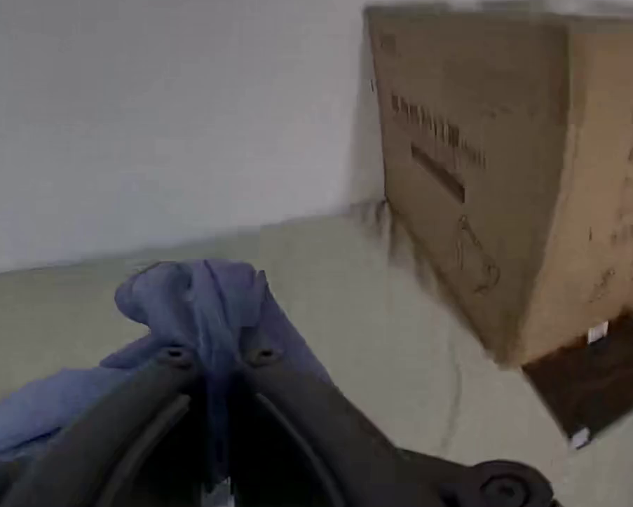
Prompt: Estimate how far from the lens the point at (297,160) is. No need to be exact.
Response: 0.96 m.

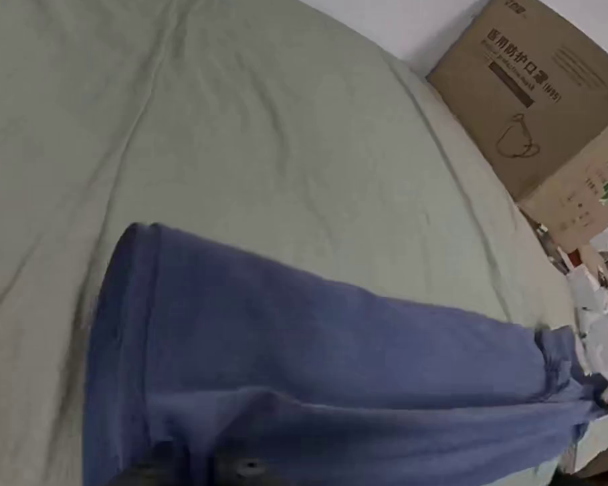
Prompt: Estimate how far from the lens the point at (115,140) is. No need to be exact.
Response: 0.24 m.

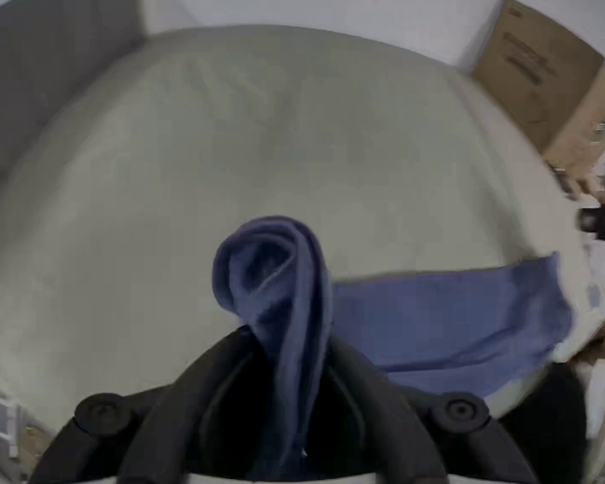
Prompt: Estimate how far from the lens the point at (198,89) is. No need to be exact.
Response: 0.39 m.

